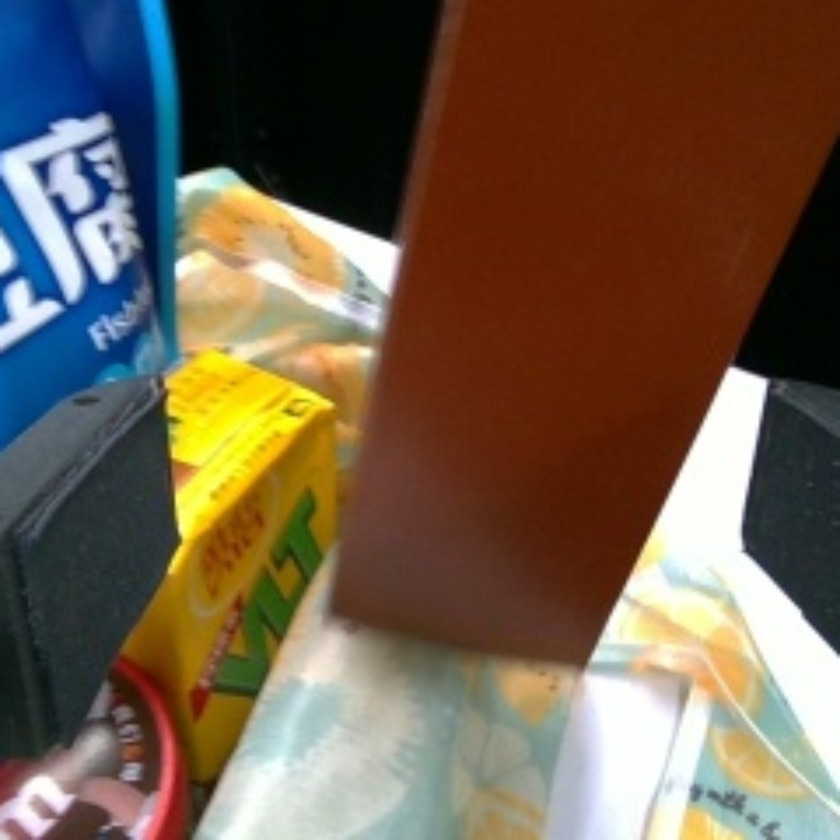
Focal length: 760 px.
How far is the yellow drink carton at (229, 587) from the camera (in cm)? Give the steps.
Real size ≈ 9.5 cm
Opposite edges: (197, 782), (266, 371)
Apparent size = √((266 − 197)² + (782 − 371)²) = 417 px
Distance from the camera = focal length × real size ÷ apparent size = 760 × 9.5 ÷ 417 = 17.3 cm
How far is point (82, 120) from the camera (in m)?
0.172
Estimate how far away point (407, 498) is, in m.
0.137
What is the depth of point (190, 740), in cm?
16.6
